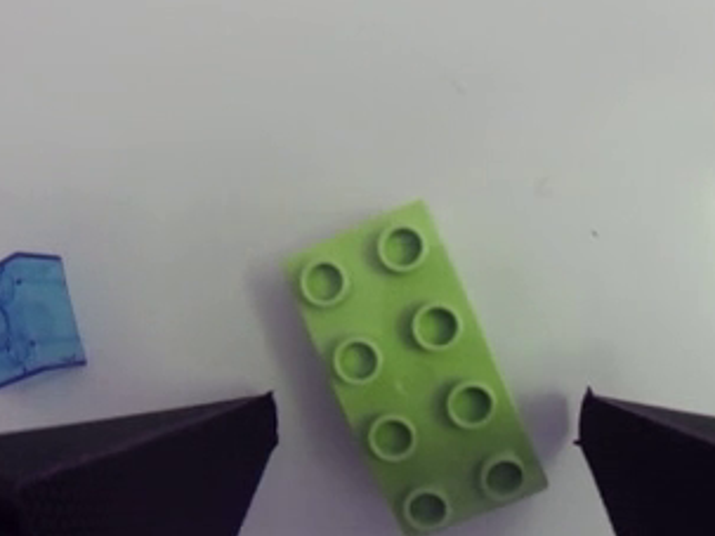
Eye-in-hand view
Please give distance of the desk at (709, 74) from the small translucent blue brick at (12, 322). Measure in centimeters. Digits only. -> 18.9
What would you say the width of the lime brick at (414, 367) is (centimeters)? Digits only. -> 3.0
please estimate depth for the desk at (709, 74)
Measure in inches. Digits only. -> 4.7
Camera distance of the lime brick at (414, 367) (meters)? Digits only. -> 0.099
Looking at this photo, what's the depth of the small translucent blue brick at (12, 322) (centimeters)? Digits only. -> 10.5
